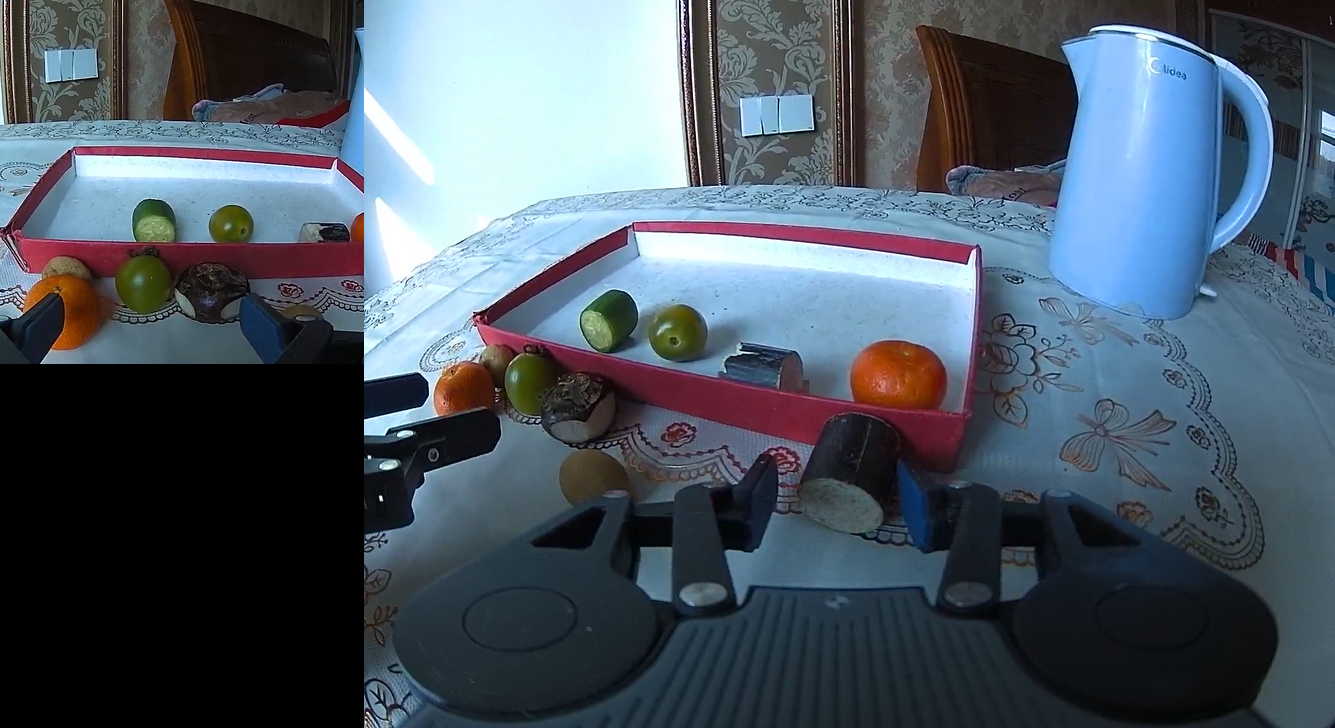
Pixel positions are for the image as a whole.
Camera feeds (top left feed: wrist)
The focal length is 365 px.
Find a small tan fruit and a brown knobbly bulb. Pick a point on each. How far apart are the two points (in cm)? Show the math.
Small tan fruit: at (66, 268), depth ≈ 21.5 cm
Brown knobbly bulb: at (211, 290), depth ≈ 20.4 cm
Offset in the image plane ≈ 8.7 cm
Depth offset = 21.5 − 20.4 = 1.1 cm
Total distance = √(offset in the image plane² + depth offset²) = √(8.7² + 1.1²) = 8.8 cm
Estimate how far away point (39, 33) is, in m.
0.853
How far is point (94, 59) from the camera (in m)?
1.004
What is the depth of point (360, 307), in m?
0.215
